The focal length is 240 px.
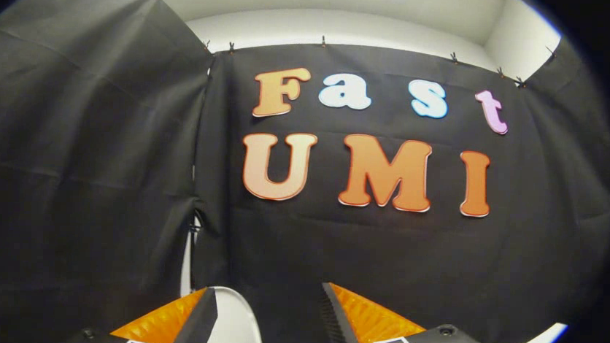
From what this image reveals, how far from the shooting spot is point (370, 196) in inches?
37.49

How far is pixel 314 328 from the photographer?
885mm

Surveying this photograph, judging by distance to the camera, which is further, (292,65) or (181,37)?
(292,65)

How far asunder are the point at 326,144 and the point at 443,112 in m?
0.624

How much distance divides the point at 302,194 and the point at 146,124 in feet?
2.512

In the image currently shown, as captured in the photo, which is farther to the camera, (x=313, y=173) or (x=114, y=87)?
(x=313, y=173)

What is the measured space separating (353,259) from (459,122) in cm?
89.2

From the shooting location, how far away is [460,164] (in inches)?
35.30

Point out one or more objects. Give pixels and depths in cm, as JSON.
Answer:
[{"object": "white wall", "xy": [345, 24], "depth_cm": 124.5}]

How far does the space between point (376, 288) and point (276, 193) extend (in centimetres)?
66.8

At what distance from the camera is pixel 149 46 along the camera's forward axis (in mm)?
696

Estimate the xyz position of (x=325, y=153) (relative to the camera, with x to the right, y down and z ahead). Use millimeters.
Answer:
(90, -91, 1038)

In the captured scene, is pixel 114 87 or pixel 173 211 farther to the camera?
pixel 173 211

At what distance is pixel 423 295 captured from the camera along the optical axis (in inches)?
31.55

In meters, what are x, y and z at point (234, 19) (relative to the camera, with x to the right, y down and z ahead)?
(-0.462, -1.337, 1.346)

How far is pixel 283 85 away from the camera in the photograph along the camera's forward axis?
3.835 ft

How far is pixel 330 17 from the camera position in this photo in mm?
1275

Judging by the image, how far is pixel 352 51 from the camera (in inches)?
45.31
